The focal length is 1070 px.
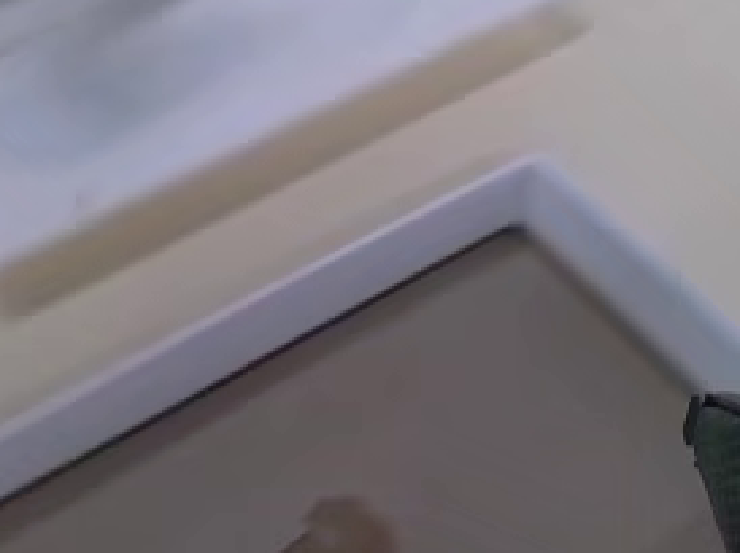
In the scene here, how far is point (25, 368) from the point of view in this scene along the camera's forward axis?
8.15 inches

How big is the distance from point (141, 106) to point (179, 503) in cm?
11.0

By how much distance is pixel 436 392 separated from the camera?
0.226m

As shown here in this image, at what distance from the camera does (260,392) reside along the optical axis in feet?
0.722

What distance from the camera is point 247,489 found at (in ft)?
0.671

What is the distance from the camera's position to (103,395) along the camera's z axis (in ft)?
0.668

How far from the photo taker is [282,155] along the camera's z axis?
261 millimetres

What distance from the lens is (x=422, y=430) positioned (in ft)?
0.719

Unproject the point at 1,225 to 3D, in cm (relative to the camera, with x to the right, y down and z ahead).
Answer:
(-8.3, -1.2, 23.4)

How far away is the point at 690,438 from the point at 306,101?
184 mm

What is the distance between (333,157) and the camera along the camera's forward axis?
0.262 m

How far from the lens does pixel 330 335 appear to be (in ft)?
0.762

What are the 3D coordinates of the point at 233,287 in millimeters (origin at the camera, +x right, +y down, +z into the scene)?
(-30, 2, 231)

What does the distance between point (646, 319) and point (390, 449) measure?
67 millimetres

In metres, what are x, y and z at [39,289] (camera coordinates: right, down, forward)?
(-0.071, 0.003, 0.222)
